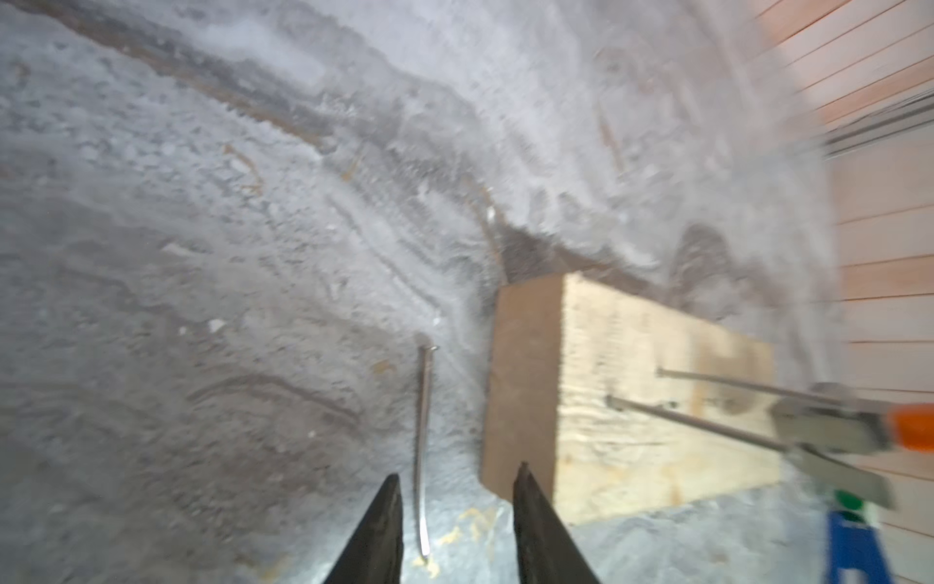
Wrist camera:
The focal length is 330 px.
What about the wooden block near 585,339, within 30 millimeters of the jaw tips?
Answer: No
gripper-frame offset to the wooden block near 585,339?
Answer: 45 millimeters right, then 23 millimeters up, then 35 millimeters forward
